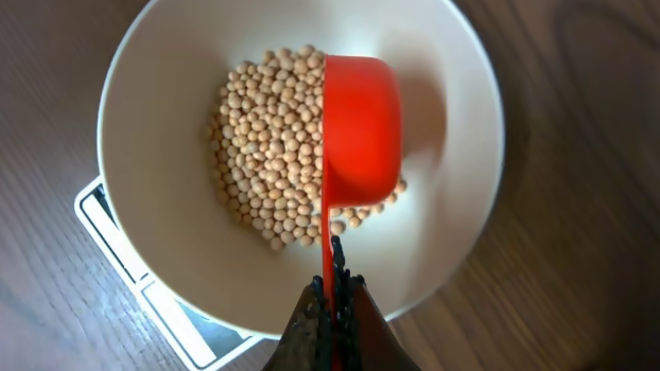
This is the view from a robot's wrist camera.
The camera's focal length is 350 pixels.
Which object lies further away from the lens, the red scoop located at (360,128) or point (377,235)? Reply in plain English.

Point (377,235), it's more distant.

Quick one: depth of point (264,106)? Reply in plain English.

Roughly 19.2 cm.

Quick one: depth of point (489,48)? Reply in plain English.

About 23.9 cm.

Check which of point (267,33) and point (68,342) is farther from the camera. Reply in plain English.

Point (68,342) is more distant.

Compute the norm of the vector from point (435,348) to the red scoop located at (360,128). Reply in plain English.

About 19.7 cm.

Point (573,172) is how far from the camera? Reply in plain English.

About 24.0 cm.

